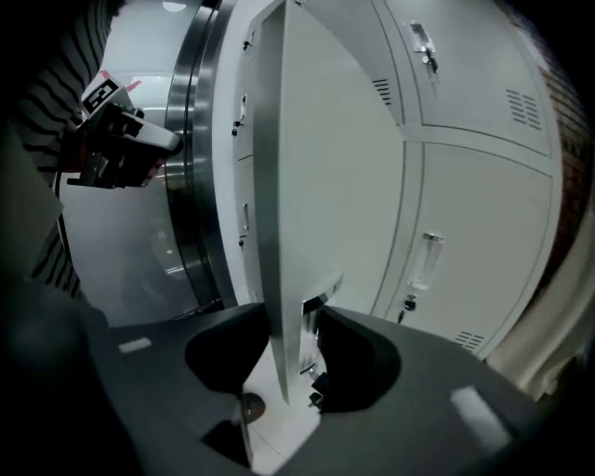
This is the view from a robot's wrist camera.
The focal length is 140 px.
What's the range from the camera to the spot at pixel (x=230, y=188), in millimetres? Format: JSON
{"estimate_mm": 549}
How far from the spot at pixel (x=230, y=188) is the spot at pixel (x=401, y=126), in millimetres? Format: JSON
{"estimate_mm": 599}
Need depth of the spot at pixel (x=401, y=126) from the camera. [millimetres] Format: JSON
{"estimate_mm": 164}
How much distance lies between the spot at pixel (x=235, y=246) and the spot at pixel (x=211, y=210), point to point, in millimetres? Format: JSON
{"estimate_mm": 201}
